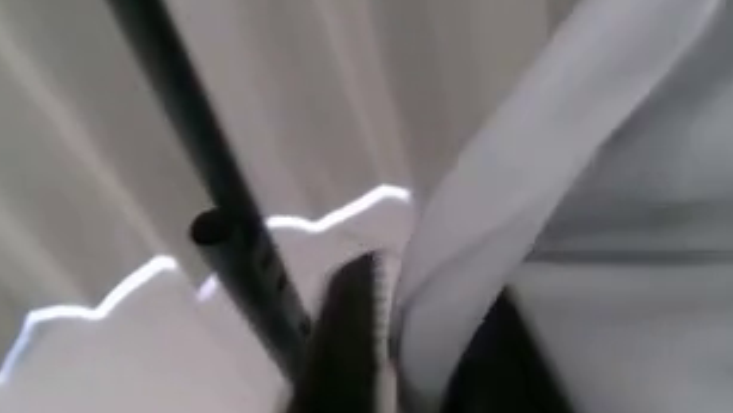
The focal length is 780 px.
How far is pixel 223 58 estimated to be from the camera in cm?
107.6

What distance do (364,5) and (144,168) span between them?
15.89 inches

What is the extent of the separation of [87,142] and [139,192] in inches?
4.69

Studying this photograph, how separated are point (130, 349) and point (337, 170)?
471mm

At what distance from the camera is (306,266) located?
51.41 inches

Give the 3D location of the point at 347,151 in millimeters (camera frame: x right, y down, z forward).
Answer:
(-30, -85, 1253)

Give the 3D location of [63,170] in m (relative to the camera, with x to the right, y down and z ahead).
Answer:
(-0.445, -0.051, 1.128)

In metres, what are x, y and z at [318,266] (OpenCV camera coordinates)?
(-0.079, 0.104, 1.300)

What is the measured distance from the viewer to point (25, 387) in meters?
1.286

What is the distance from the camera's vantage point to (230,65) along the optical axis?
1084mm

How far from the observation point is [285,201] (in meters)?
1.298

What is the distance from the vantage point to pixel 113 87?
3.475 ft

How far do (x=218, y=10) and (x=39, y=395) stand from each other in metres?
0.728

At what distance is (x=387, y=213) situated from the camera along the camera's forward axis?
1.341 meters

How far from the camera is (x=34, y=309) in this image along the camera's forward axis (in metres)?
1.339

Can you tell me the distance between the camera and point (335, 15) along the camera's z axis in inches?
41.94
